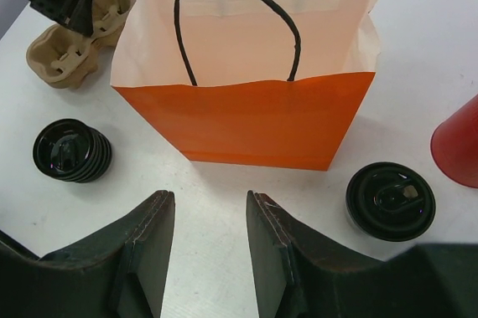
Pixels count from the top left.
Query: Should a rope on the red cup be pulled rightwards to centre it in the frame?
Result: no
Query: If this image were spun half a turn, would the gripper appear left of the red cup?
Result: no
